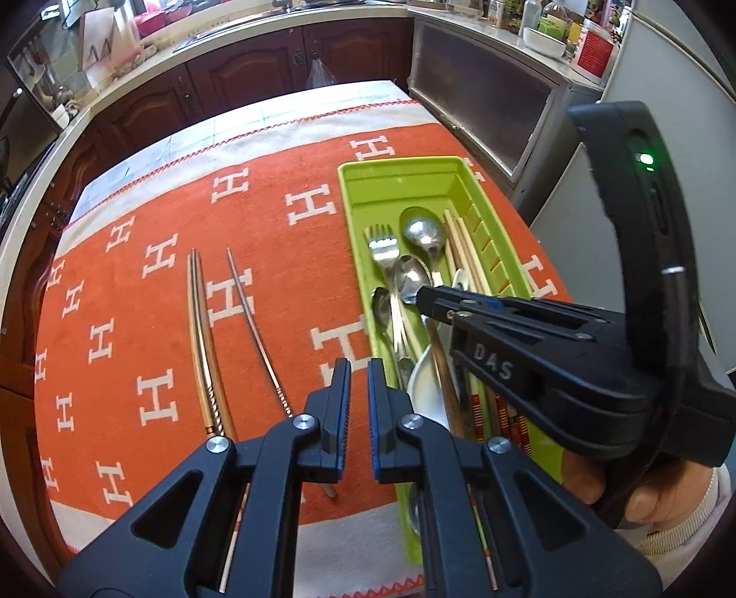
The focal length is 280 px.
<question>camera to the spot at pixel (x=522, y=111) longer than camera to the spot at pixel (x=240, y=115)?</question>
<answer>yes</answer>
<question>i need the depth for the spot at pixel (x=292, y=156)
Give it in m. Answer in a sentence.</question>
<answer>It's 0.311 m away.</answer>
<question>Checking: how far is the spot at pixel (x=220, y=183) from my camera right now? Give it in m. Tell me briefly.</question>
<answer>About 0.295 m.</answer>
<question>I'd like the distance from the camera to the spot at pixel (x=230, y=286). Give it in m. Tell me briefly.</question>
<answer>About 0.232 m from the camera.</answer>
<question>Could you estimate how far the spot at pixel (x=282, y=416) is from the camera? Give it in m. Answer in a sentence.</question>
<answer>It's about 0.183 m away.</answer>
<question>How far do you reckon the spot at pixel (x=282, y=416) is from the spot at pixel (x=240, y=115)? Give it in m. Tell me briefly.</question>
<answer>~0.461 m</answer>
